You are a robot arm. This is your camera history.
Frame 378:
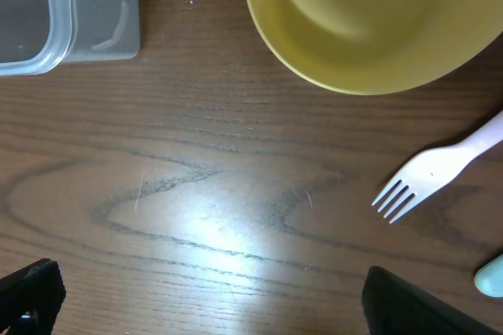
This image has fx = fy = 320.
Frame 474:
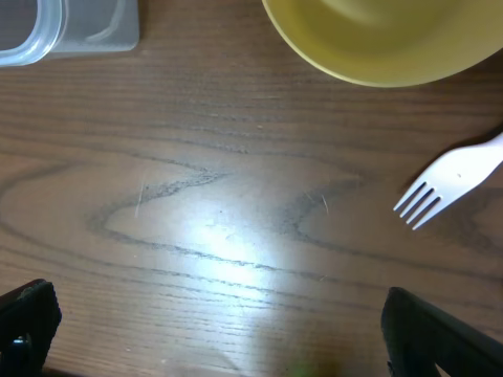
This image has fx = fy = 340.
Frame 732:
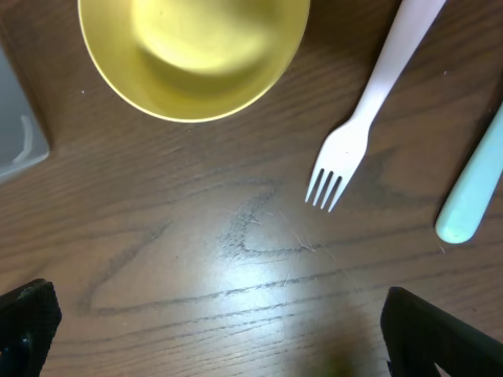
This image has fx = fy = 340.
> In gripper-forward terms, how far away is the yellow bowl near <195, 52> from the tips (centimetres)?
16.0cm.
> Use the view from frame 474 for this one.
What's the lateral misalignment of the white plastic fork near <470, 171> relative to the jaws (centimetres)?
14.0cm right.
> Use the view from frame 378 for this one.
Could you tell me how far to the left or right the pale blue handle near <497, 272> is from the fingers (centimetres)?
18.1cm right.
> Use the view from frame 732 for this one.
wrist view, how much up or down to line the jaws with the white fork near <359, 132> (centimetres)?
1.6cm up.
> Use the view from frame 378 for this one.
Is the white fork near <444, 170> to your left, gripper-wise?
Nope.
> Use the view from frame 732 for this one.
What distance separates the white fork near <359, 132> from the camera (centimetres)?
20.7cm.
